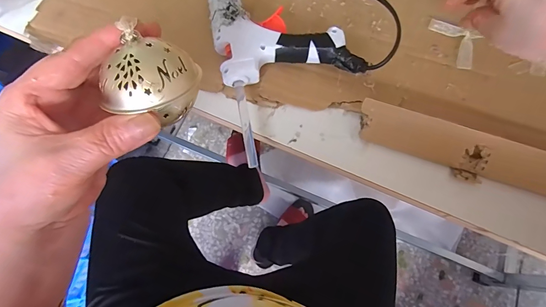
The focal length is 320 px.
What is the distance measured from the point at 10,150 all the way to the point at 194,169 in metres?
0.485

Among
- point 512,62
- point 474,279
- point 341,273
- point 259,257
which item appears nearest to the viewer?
point 512,62

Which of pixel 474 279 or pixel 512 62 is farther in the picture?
pixel 474 279

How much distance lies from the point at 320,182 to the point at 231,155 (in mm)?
288

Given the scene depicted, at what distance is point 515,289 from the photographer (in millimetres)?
965

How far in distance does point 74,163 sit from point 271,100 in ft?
0.523

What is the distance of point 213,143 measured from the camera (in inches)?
42.96

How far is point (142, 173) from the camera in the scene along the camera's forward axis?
22.94 inches

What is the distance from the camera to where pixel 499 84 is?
10.98 inches

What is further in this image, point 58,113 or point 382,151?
point 382,151

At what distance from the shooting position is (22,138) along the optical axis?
6.72 inches

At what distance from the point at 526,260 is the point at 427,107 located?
1.032 m

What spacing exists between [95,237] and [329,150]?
39.7 cm

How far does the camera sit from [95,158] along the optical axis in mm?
171

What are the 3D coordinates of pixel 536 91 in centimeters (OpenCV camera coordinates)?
(22.3, -5.3, 27.0)

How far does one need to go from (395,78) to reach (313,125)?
86 millimetres

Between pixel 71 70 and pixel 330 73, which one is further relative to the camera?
pixel 330 73

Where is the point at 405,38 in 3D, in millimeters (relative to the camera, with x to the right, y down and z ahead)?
(124, -108, 296)

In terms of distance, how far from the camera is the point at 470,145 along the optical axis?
0.253m

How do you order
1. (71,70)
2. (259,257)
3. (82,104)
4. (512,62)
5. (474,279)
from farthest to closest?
1. (474,279)
2. (259,257)
3. (512,62)
4. (82,104)
5. (71,70)

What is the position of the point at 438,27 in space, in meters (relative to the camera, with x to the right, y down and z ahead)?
(0.156, -0.120, 0.298)

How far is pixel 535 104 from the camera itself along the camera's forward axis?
261 mm

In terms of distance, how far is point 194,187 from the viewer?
2.115 ft
